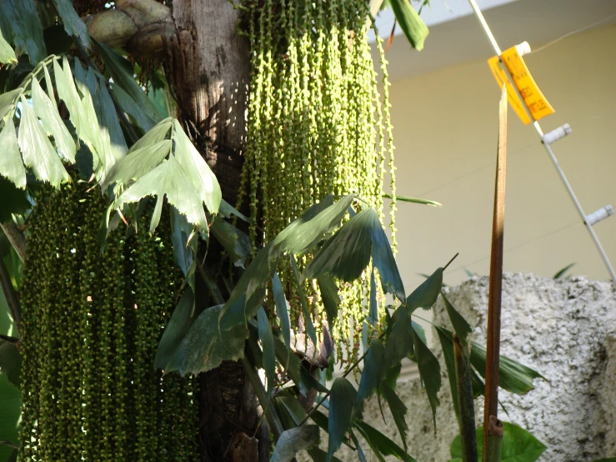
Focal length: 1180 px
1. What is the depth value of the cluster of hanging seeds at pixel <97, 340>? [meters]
It's 2.93 m away.
